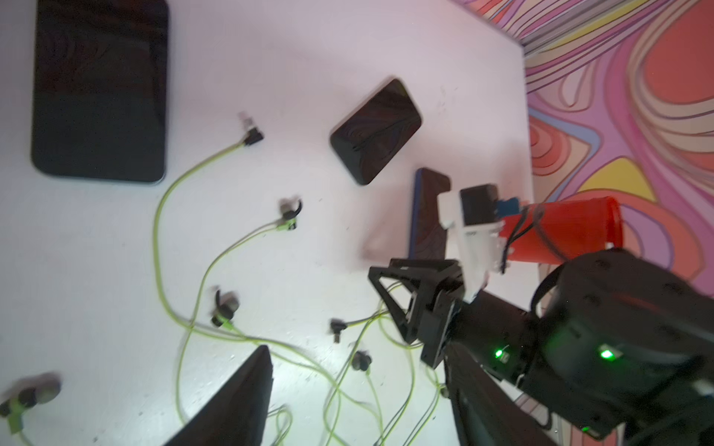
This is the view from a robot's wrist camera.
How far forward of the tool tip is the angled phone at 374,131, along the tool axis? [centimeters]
27.4cm
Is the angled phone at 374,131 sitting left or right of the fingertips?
right
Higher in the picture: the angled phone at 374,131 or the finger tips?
the angled phone at 374,131
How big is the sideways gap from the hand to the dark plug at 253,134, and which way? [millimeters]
101mm to the left
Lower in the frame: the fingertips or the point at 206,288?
the fingertips
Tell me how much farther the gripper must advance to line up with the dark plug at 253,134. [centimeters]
18.8cm
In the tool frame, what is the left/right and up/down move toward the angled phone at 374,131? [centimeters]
2.1cm to the right, 3.7cm up
